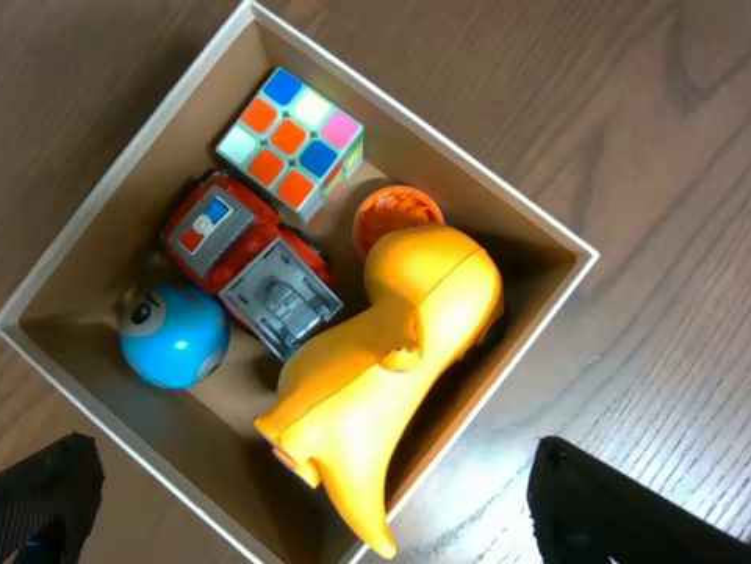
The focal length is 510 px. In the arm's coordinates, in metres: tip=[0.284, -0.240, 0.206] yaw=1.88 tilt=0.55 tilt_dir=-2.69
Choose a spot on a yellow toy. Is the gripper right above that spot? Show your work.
Yellow toy: pixel (360, 373)
Going straight down, the gripper lands at: (328, 391)
Gap right in the picture ≈ 0.013 m
Gap up in the picture ≈ 0.007 m
Picture right, in the arm's axes = (cos(yaw), sin(yaw)) = (cos(1.88), sin(1.88)) = (-0.304, 0.953)
Picture up, in the arm's axes = (-sin(yaw), cos(yaw)) = (-0.953, -0.304)
Move = gap right × picture right + gap up × picture up = 0.013 × (-0.304, 0.953) + 0.007 × (-0.953, -0.304) = (-0.011, 0.010) m
Goal = tip + move = (0.284, -0.240) + (-0.011, 0.010) = (0.273, -0.230) m
Length of the move = √((-0.011)² + 0.010²) = 0.015 m
Lined up (within 0.02 m)? 0.015 < 0.02, so yes
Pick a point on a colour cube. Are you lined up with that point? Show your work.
Colour cube: pixel (291, 143)
Going straight down, the gripper lands at: (328, 391)
Gap right in the picture ≈ -0.022 m
Gap up in the picture ≈ 0.118 m
Picture right, in the arm's axes = (cos(yaw), sin(yaw)) = (cos(1.88), sin(1.88)) = (-0.304, 0.953)
Picture up, in the arm's axes = (-sin(yaw), cos(yaw)) = (-0.953, -0.304)
Move = gap right × picture right + gap up × picture up = -0.022 × (-0.304, 0.953) + 0.118 × (-0.953, -0.304) = (-0.106, -0.057) m
Goal = tip + move = (0.284, -0.240) + (-0.106, -0.057) = (0.178, -0.297) m
Length of the move = √((-0.106)² + (-0.057)²) = 0.120 m
Lined up (within 0.02 m)? 0.120 ≥ 0.02, so no
